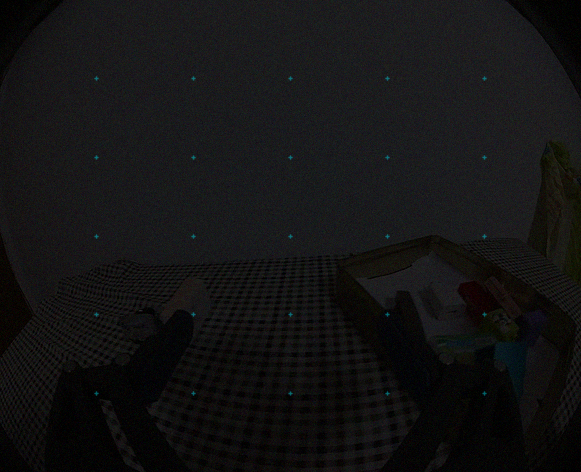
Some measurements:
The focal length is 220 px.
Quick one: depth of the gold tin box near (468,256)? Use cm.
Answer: Approximately 25.2 centimetres.
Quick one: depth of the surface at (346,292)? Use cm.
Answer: Approximately 24.5 centimetres.
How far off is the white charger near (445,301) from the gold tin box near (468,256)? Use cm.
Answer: Approximately 10.8 centimetres.
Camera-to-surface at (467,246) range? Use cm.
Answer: Approximately 39.3 centimetres.
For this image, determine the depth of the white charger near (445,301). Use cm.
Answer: Approximately 21.0 centimetres.
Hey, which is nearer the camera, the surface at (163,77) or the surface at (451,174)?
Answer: The surface at (163,77).
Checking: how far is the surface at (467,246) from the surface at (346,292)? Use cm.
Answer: Approximately 38.6 centimetres.
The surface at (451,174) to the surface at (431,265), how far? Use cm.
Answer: Approximately 20.6 centimetres.
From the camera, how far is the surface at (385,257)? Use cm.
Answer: Approximately 30.7 centimetres.
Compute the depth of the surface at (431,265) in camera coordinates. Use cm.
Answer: Approximately 31.7 centimetres.
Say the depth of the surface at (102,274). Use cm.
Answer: Approximately 37.8 centimetres.
